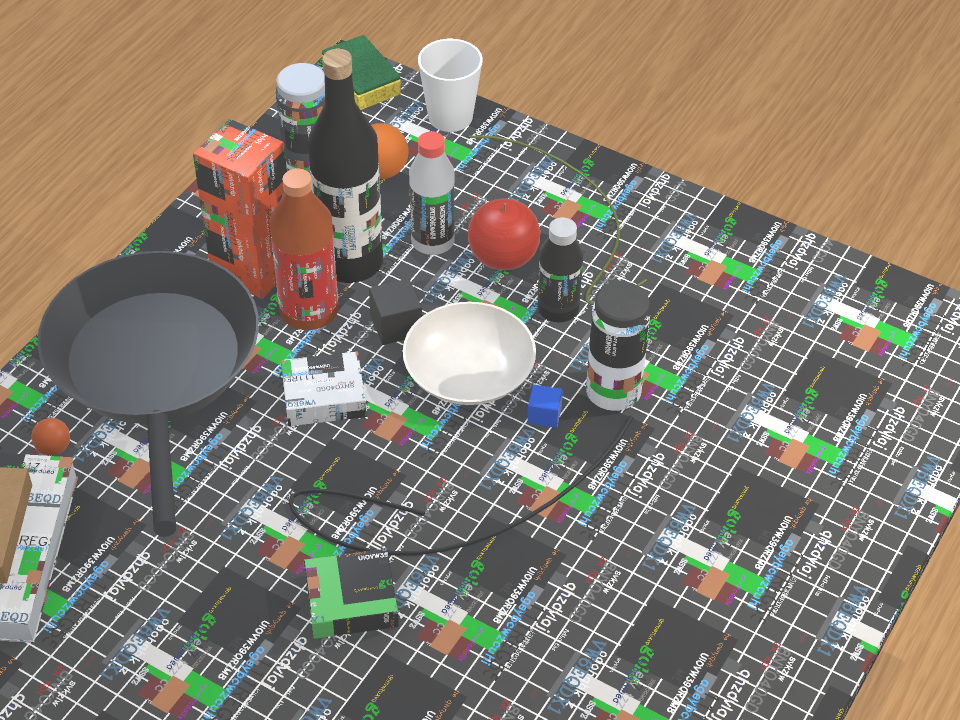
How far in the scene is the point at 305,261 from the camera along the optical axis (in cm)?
197.6

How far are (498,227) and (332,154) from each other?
8.61 inches

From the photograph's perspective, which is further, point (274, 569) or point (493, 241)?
point (493, 241)

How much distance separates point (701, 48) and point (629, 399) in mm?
1860

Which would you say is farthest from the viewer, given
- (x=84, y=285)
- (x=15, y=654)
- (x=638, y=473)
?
(x=84, y=285)

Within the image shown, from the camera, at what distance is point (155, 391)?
199.4 cm

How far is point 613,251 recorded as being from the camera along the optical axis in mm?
2139

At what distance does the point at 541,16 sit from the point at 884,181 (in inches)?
31.33

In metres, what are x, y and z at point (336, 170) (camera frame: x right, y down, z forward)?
(-0.155, -0.204, 1.974)

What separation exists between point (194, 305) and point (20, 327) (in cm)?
119.7

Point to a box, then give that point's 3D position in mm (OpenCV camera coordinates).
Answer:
[241,201], at (-258, -172, 1981)

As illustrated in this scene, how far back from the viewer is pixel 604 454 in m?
1.94

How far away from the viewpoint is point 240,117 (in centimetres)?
353.6

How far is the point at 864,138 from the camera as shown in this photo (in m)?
3.51

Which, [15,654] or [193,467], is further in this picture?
[193,467]

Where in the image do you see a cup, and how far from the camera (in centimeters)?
(450, 82), 220.2 centimeters

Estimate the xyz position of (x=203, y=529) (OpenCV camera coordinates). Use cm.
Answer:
(-28.4, 17.4, 187.9)

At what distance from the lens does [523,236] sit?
81.55 inches

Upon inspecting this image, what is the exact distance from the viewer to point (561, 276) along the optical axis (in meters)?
2.01
